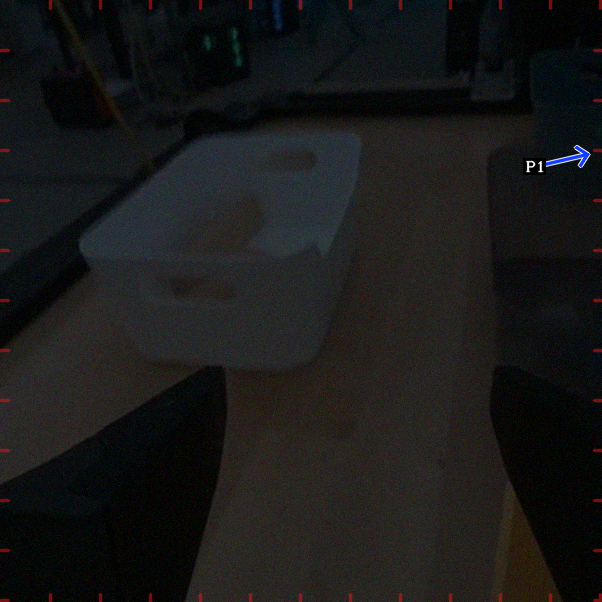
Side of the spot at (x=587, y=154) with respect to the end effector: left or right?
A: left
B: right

B

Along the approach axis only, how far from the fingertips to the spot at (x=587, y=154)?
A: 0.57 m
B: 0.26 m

B

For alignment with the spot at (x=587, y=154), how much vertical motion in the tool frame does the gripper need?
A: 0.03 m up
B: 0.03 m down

A

